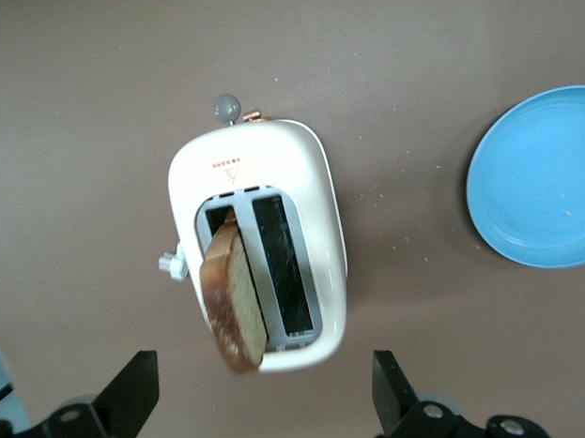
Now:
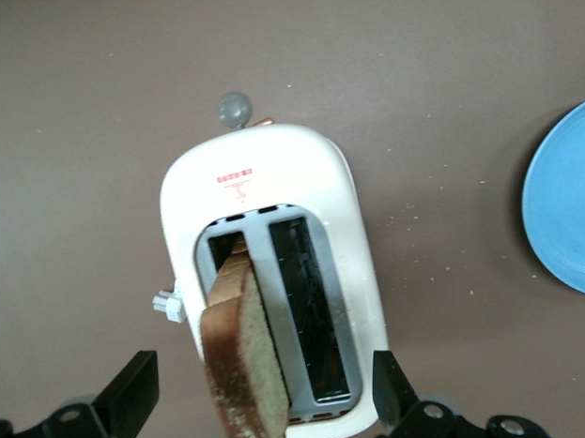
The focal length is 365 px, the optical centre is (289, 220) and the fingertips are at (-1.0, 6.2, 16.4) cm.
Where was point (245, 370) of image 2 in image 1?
[231, 303]
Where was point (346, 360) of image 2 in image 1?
[311, 306]
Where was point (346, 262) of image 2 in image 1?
[310, 230]
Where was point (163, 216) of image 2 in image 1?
[170, 192]
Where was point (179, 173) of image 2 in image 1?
[183, 159]
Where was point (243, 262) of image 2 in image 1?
[233, 228]
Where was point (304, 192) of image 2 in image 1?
[280, 176]
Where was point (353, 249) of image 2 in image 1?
[317, 222]
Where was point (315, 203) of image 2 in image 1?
[287, 186]
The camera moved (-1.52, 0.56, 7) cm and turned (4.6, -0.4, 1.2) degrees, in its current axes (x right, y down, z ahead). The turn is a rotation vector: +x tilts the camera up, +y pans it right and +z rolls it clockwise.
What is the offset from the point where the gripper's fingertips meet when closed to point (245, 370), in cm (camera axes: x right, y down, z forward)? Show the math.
Match in image 1: (231, 303)
Lens distortion: small
With the camera's turn undone = (231, 303) rotated by (-4.6, 0.4, -1.2) degrees = (234, 336)
Disparity in y = 336 - 370 = -34 px
Pixels from centre = 336 - 220 = 116 px
Depth = (focal length * move down - pixels from centre * move ahead) / disparity = (365 * 0.56 - 116 * 7) / (-34) = (204.4 - 812) / (-34) = -607.6 / (-34) = 17.9 cm
Right of the camera = (x - centre x) * depth / focal length = (245 - 289) * 17.9 / 365 = -2.2 cm
Down from the camera = (y - centre y) * depth / focal length = (370 - 220) * 17.9 / 365 = 7.4 cm
Offset = (right, down, depth) - fingertips = (-2.2, 7.4, 17.9) - (-1.0, 6.2, 16.4) = (-1.2, 1.2, 1.5) cm
Would closing now pinch that exact spot? maybe
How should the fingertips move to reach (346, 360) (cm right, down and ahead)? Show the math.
Match in image 1: (311, 306)
Lens distortion: small
With the camera's turn undone = (311, 306) rotated by (-4.6, 0.4, -1.2) degrees = (316, 337)
Disparity in x = 316 - 346 = -30 px
Pixels from centre = 316 - 289 = 27 px
Depth = (focal length * move right - pixels from centre * move ahead) / disparity = (365 * (-1.52) - 27 * 7) / (-30) = (-554.8 - 189) / (-30) = -743.8 / (-30) = 24.8 cm
Right of the camera = (x - centre x) * depth / focal length = (346 - 289) * 24.8 / 365 = 3.9 cm
Down from the camera = (y - centre y) * depth / focal length = (360 - 220) * 24.8 / 365 = 9.5 cm
Offset = (right, down, depth) - fingertips = (3.9, 9.5, 24.8) - (-1.0, 6.2, 16.4) = (4.9, 3.3, 8.4) cm
Would closing now pinch that exact spot? no
